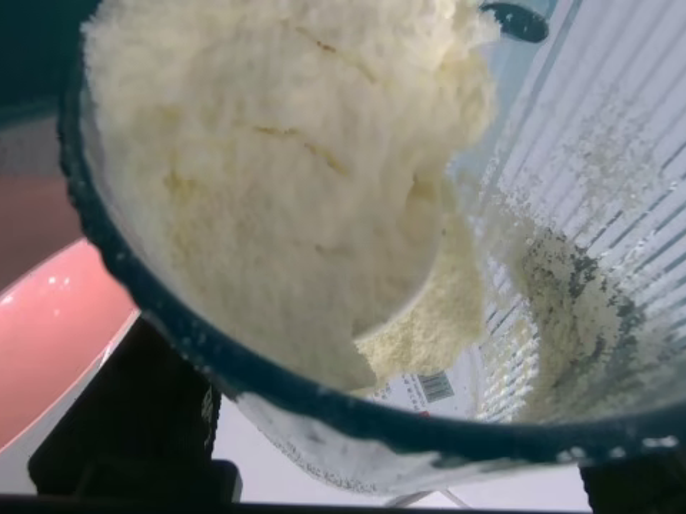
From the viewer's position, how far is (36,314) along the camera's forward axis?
0.25 meters

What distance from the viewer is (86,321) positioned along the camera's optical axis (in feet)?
0.86

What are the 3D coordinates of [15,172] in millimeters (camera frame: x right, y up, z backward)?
(-139, 36, -196)

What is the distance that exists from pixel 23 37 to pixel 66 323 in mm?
205

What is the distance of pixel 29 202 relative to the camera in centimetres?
17.0

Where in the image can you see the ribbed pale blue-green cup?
[636,186]

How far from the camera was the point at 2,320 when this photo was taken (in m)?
0.24

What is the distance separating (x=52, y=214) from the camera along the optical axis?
0.17 metres

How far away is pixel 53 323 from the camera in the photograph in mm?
255

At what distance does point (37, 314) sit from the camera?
25.0 cm

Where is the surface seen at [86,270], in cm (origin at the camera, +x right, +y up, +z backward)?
(-13.6, -0.7, -24.6)

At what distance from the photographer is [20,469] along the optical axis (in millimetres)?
295
